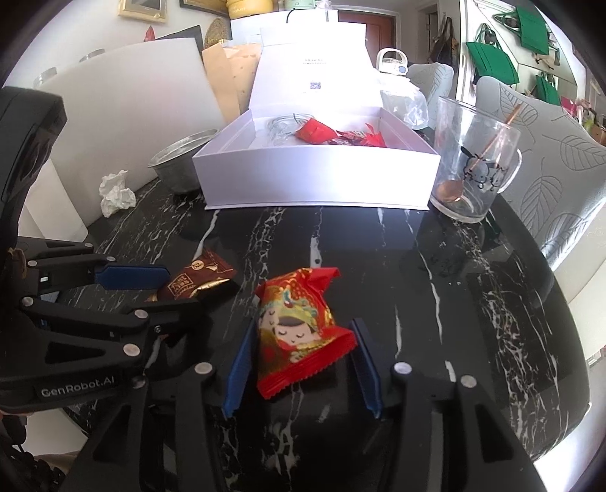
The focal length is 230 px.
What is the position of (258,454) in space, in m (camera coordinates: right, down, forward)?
(-0.021, 0.095, 0.084)

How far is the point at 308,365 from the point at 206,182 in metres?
0.184

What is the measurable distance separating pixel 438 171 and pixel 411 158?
0.036 metres

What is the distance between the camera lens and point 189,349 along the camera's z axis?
0.124 meters

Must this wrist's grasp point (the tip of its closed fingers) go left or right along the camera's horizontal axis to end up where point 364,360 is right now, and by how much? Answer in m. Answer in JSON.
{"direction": "right", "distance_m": 0.024}

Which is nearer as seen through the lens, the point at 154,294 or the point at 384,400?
the point at 384,400

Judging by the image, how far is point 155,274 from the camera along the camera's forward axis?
143mm

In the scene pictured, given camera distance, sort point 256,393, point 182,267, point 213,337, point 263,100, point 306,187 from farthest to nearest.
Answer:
point 263,100, point 306,187, point 182,267, point 213,337, point 256,393

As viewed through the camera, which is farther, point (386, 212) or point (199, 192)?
point (199, 192)

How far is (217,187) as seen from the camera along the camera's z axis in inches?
7.92

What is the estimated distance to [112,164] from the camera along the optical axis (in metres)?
0.230

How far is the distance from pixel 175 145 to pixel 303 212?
210 millimetres

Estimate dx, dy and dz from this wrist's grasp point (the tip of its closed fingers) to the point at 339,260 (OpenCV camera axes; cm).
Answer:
(2.6, -3.8, 3.6)

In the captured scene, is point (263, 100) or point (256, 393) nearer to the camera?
point (256, 393)

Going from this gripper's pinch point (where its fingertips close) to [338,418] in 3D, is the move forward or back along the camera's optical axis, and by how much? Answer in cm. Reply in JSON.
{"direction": "back", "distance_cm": 3.3}

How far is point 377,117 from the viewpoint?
1.046 ft

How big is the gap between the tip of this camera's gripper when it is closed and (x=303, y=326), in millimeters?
29

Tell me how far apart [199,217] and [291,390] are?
7.12 inches

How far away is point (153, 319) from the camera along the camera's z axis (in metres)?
0.098

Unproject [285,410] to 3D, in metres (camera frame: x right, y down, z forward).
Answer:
(-0.008, 0.075, 0.100)

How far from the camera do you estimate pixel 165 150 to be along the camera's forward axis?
24.4cm

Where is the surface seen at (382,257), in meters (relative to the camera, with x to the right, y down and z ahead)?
(0.060, -0.003, 0.165)

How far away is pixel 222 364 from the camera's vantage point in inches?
3.11

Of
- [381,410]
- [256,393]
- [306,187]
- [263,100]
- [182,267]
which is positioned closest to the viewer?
[381,410]

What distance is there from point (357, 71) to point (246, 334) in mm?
458

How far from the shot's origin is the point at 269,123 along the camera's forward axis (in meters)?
0.341

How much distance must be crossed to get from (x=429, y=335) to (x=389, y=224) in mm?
104
